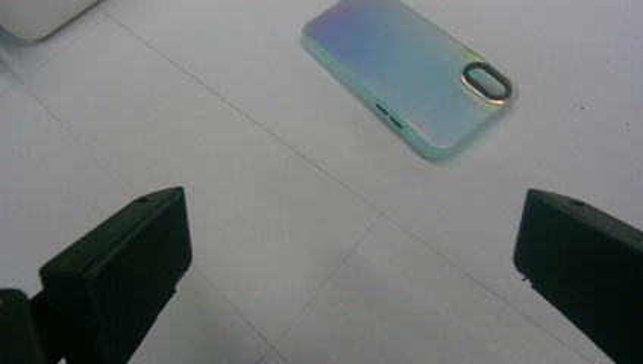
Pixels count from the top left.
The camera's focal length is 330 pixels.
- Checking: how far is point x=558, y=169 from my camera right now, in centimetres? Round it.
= 19
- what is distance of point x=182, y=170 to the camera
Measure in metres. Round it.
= 0.22
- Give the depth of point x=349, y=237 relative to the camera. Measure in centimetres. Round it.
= 19
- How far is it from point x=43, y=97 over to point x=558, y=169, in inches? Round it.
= 15
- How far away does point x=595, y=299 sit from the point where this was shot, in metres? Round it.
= 0.07
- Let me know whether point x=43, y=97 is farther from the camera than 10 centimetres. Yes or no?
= yes
